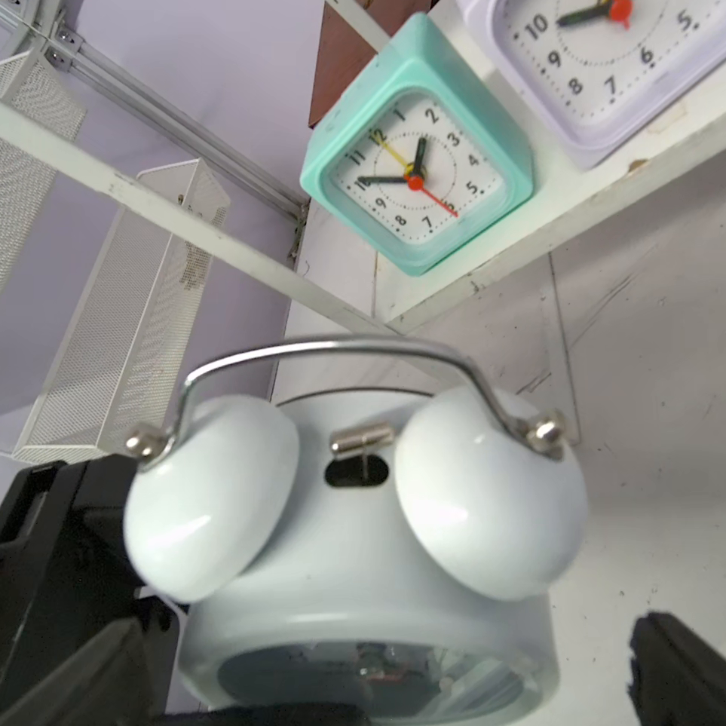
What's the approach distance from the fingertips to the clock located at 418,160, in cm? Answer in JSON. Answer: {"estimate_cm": 11.7}
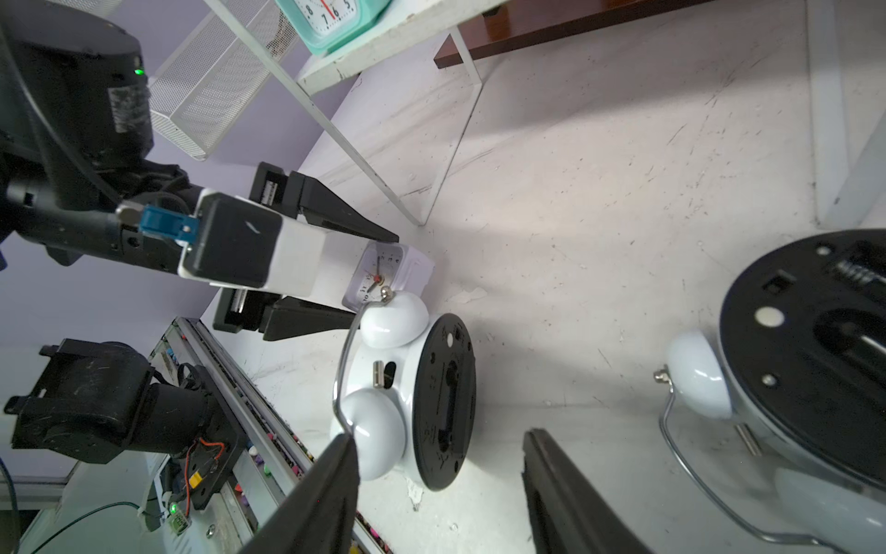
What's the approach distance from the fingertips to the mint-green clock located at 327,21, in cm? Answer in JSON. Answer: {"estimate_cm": 17.0}
